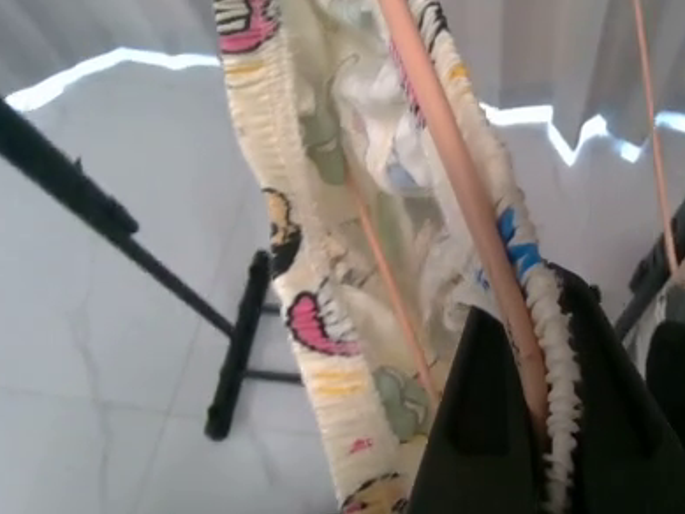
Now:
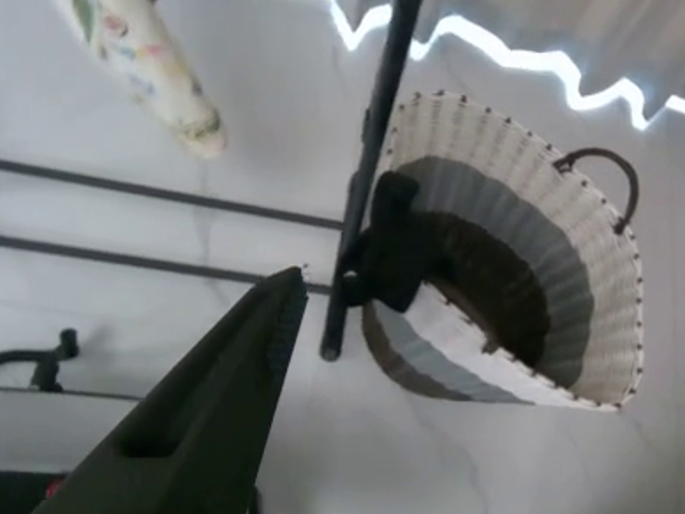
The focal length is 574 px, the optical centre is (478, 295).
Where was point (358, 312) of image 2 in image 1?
hidden
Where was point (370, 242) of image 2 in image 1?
[655, 398]
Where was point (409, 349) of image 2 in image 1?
hidden
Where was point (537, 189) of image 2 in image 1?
out of view
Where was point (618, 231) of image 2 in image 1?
out of view
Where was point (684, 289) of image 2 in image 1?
out of view
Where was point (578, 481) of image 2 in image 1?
out of view
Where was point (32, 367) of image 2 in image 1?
hidden
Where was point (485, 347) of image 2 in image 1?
out of view
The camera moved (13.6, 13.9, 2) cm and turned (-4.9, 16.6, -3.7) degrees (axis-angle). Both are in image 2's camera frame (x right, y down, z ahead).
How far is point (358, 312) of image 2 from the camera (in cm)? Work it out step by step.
In image 1: hidden, so can't triangulate
Depth ≈ 112.9 cm
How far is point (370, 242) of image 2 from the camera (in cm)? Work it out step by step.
In image 1: (655, 398)
Lens distortion: small
With the camera's turn undone = (655, 398) rotated by (4.9, -16.6, 3.7) degrees = (477, 350)
Disparity in y = 350 - 242 = 108 px
Pixels from centre = 350 - 295 = 55 px
Depth = (focal length * move down - pixels from centre * move ahead) / disparity = (574 * 13.9 - 55 * 2) / 108 = (7978.6 - 110) / 108 = 7868.6 / 108 = 72.9 cm
